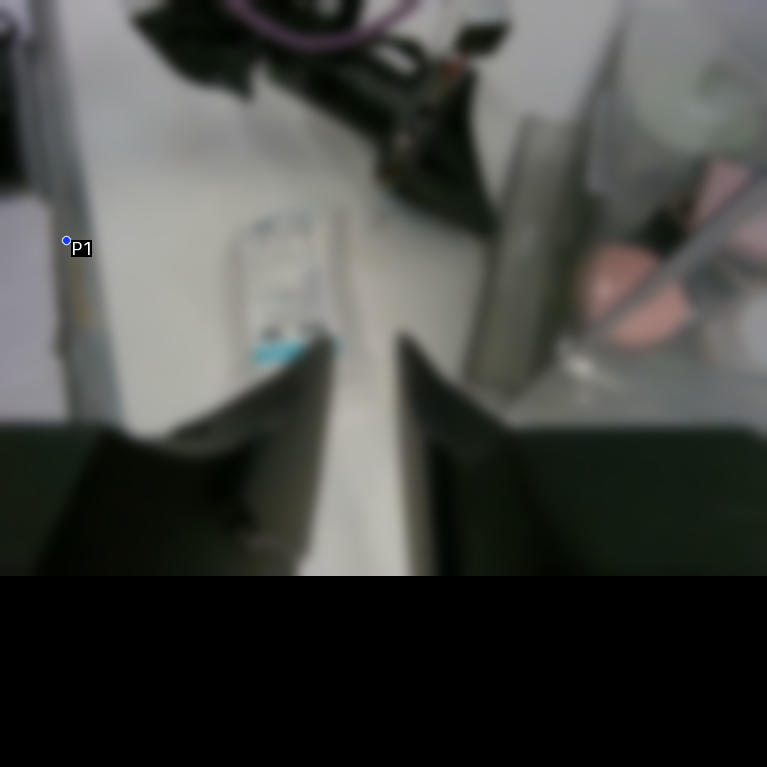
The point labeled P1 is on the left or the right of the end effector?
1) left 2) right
1
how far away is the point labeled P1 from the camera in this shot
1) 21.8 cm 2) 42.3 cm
2
